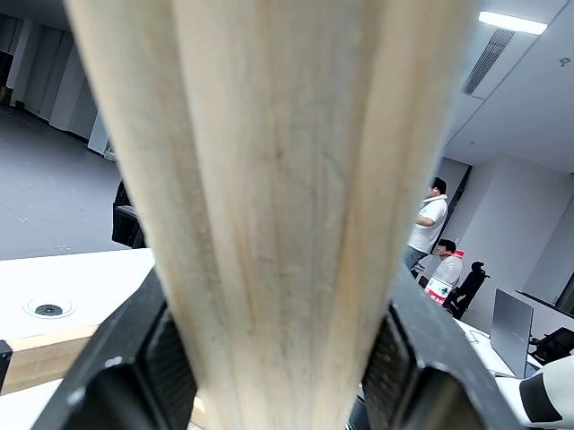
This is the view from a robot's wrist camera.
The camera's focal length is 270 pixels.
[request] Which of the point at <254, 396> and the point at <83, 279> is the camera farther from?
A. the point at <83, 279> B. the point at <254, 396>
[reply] A
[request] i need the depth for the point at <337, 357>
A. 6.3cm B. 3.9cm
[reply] A
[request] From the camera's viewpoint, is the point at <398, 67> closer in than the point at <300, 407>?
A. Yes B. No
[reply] A
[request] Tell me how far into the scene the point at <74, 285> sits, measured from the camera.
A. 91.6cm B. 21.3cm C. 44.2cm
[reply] C
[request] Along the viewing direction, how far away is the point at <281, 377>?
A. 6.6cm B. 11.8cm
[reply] A
